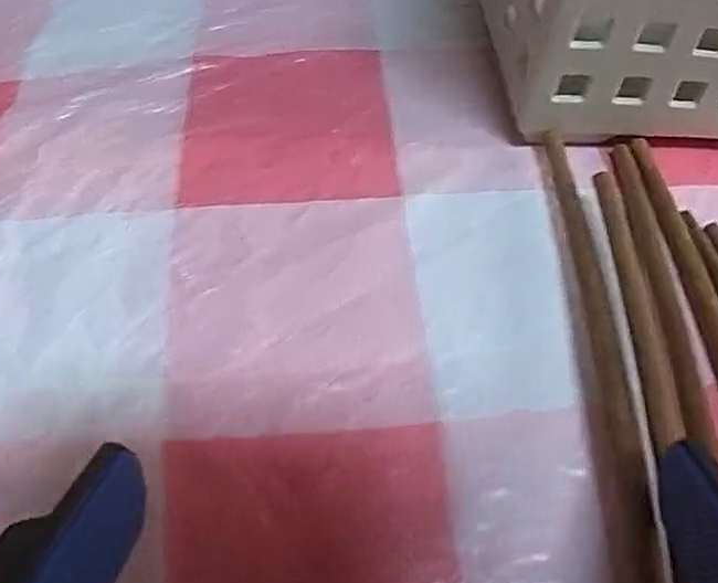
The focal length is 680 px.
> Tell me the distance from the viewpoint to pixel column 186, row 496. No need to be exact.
about 5 inches
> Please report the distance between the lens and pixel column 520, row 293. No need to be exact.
about 6 inches
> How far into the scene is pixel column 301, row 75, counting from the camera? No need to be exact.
about 7 inches
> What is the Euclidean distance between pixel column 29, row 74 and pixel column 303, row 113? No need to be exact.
about 4 inches
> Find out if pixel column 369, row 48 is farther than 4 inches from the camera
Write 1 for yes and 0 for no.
1
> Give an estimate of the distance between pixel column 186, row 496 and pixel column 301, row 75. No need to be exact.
about 5 inches
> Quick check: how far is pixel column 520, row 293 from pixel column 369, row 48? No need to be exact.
about 4 inches
